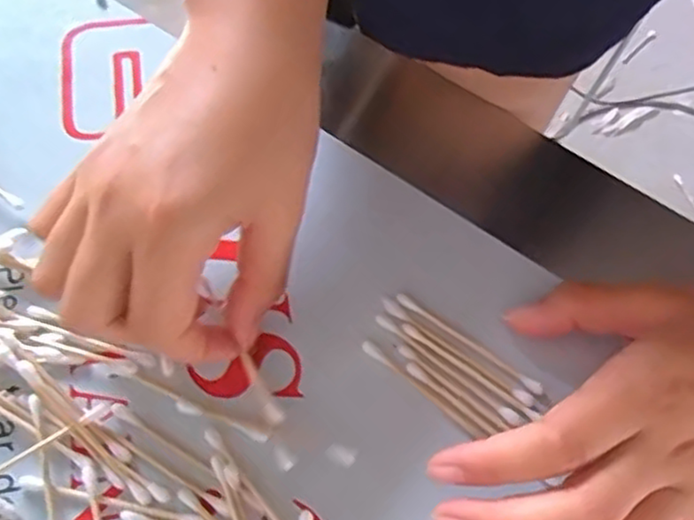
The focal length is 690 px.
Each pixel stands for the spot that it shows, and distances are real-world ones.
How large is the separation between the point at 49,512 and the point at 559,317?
20.9cm

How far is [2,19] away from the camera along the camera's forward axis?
34.2cm

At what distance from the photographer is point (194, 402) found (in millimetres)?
274

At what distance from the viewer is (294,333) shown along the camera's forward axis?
29.2 centimetres

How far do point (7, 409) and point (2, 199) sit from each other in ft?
0.31

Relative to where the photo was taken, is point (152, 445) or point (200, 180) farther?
point (152, 445)

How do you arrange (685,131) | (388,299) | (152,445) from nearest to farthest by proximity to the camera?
(152,445), (388,299), (685,131)

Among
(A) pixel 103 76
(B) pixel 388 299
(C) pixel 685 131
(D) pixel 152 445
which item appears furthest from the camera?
(C) pixel 685 131

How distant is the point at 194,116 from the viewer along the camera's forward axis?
23.7 cm

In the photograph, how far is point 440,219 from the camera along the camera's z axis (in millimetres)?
305

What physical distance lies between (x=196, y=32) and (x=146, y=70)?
10.3cm

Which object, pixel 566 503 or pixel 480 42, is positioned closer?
pixel 566 503

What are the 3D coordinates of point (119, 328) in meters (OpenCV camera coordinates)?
(-0.081, 0.024, 0.247)

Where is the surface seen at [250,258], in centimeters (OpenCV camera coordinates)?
(-3.6, -0.1, 26.2)

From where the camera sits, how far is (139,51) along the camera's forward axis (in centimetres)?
34.3

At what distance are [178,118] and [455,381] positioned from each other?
0.15m

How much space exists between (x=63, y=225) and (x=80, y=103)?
0.10 m

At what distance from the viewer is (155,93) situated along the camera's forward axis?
0.25 metres

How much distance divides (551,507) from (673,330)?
8.3 centimetres

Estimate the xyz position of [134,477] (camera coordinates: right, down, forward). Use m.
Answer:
(-0.081, 0.082, 0.265)

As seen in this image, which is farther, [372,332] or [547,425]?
[372,332]

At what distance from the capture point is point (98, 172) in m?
0.24

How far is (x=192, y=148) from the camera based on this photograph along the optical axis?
9.07 inches
